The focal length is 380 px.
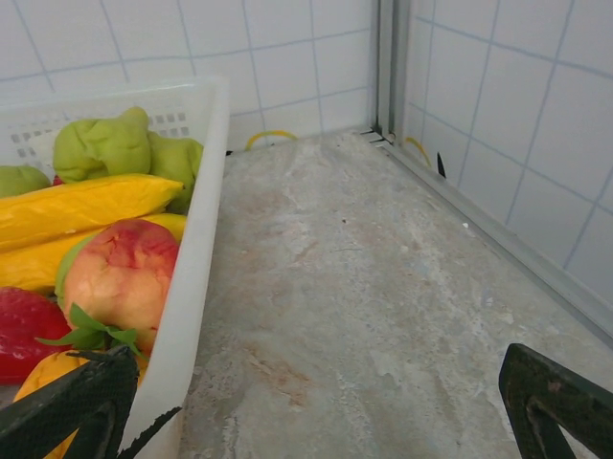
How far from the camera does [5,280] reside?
247 millimetres

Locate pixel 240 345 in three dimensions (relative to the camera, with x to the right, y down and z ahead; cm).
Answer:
(-4.4, 7.3, 23.6)

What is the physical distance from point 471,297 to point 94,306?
0.22m

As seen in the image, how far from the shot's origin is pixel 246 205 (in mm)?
364

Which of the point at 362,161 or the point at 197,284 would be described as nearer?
the point at 197,284

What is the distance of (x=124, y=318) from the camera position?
15.7 cm

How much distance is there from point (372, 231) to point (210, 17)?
0.973ft

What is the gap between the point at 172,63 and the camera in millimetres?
417

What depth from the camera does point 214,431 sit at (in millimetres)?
195

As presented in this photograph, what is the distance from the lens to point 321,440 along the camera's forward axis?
188 millimetres

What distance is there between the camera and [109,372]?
8.4 centimetres

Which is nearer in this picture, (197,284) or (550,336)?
(197,284)

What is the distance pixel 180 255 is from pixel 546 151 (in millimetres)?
308

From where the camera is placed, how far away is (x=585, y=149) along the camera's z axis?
0.914ft

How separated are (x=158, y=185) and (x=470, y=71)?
31.4cm

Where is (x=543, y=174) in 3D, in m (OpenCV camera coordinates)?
(0.201, -0.048, 0.320)

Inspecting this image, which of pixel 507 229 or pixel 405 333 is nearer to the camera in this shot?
pixel 405 333

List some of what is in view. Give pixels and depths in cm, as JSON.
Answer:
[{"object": "red-yellow apple", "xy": [120, 273], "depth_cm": 16.1}, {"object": "green pear", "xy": [104, 143], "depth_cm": 26.2}, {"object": "white basket", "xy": [196, 239], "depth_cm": 15.3}]
